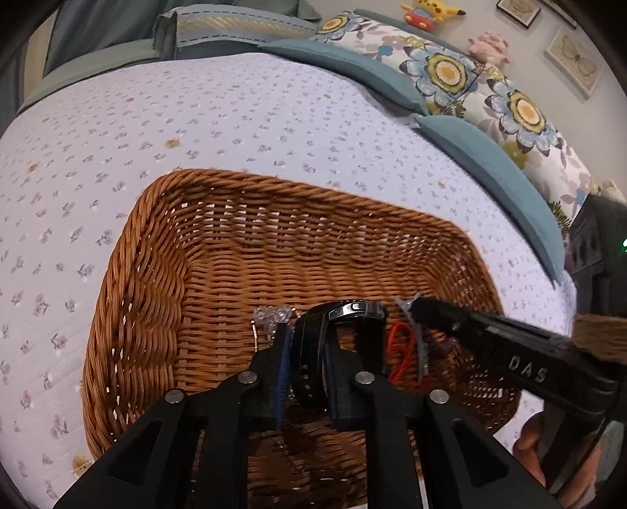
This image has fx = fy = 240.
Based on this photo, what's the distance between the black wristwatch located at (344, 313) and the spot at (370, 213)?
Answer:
9.7 centimetres
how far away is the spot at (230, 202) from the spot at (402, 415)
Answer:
15.3 centimetres
